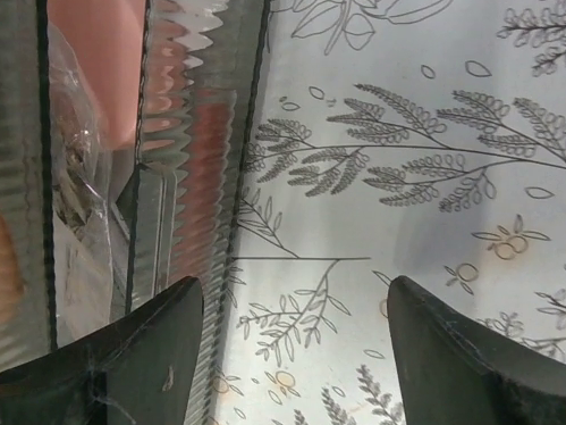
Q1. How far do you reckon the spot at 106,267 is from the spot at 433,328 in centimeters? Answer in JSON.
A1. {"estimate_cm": 10.0}

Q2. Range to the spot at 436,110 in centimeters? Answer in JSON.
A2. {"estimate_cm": 13.8}

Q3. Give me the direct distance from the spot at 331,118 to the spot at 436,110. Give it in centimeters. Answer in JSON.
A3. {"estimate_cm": 3.2}

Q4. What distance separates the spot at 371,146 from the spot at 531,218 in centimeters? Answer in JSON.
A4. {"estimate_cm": 5.0}

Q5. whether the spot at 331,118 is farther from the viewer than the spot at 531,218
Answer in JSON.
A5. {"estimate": true}

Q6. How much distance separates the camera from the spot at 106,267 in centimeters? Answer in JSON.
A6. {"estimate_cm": 15.0}

